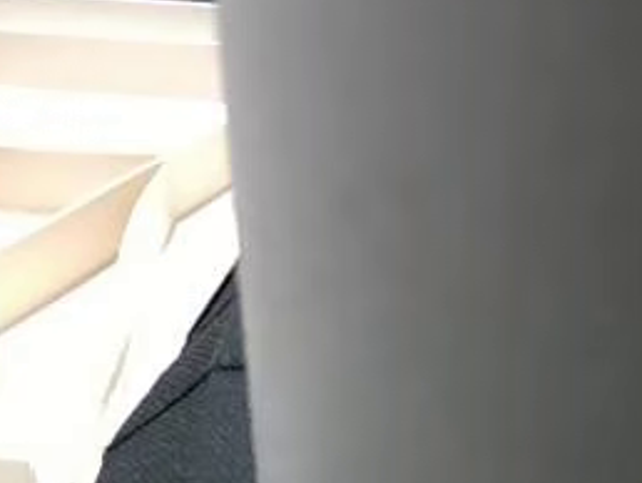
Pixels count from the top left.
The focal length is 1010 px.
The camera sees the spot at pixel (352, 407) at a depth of 6 cm.
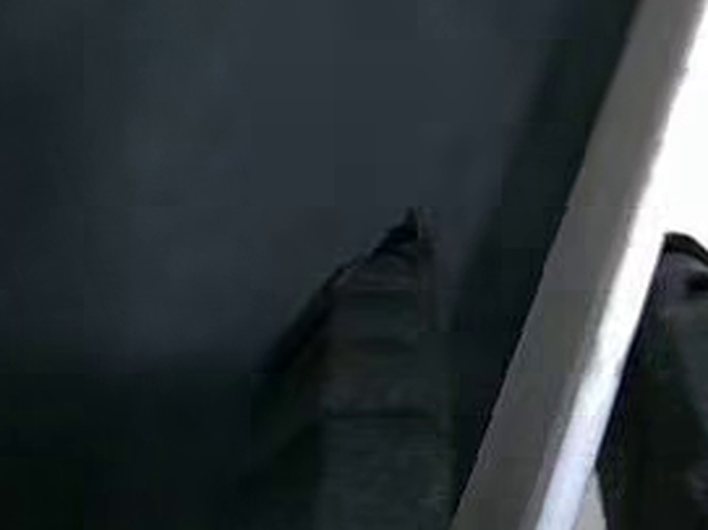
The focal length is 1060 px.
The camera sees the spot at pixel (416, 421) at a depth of 7 cm.
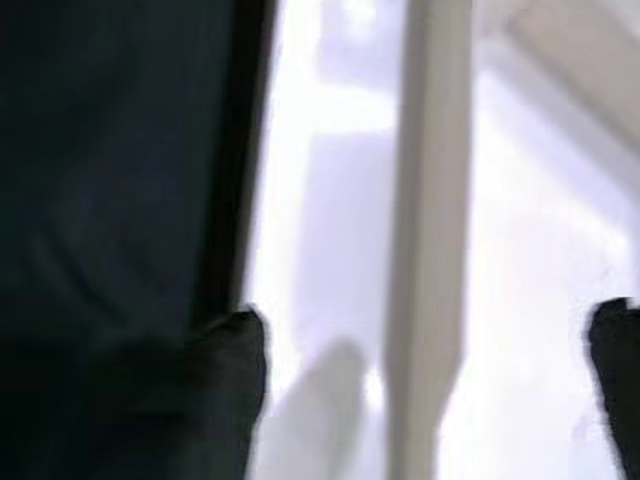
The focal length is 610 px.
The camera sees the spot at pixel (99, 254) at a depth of 14 cm.
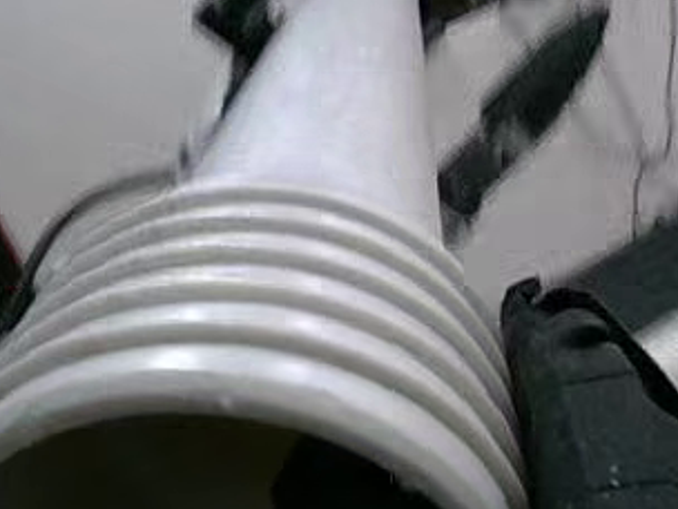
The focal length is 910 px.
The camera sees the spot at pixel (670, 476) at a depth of 6 cm.
